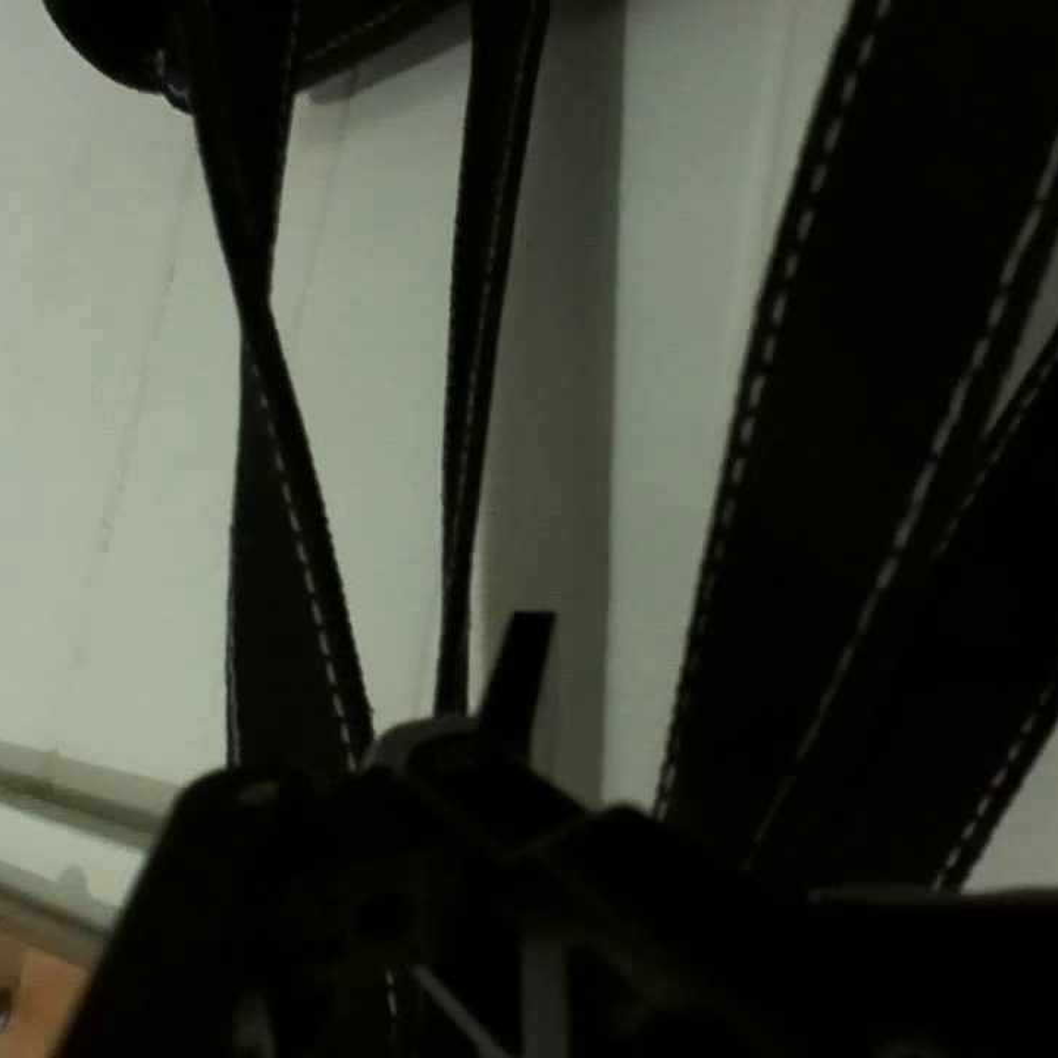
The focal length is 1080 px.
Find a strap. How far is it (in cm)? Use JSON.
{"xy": [967, 83], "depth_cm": 12.9}
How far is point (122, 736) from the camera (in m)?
0.350
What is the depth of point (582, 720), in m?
0.256
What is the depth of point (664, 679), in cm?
24.6
